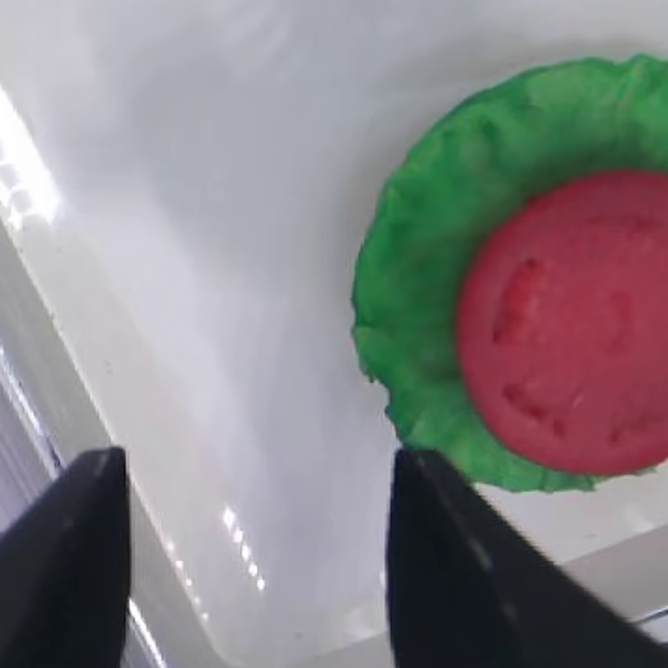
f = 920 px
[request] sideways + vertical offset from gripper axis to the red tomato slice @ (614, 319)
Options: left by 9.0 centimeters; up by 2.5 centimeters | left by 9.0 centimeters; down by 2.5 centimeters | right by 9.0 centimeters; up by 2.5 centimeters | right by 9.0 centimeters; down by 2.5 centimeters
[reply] right by 9.0 centimeters; down by 2.5 centimeters
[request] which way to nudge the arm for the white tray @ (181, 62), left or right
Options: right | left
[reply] left
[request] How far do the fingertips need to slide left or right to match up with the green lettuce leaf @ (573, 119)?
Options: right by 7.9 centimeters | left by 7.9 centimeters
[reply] right by 7.9 centimeters
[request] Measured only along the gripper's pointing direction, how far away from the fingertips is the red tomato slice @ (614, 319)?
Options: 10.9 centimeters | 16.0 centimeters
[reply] 10.9 centimeters
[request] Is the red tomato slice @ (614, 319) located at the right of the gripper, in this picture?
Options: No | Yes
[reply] Yes
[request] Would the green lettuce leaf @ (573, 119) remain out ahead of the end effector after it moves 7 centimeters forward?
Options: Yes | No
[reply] Yes
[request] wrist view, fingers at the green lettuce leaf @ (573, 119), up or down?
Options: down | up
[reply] up
